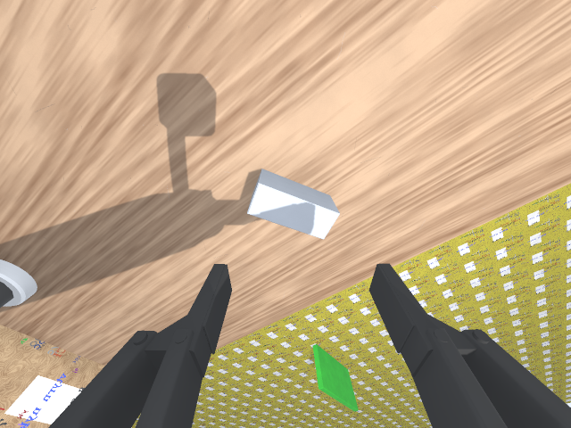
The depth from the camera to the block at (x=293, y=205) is 20.6 cm.
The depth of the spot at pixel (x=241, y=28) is 17.4 cm.
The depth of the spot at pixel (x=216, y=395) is 199.7 cm.
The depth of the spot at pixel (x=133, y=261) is 30.2 cm.
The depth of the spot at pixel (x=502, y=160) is 24.0 cm.
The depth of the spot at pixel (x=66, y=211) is 25.7 cm.
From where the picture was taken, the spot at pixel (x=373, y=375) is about 187.8 cm away.
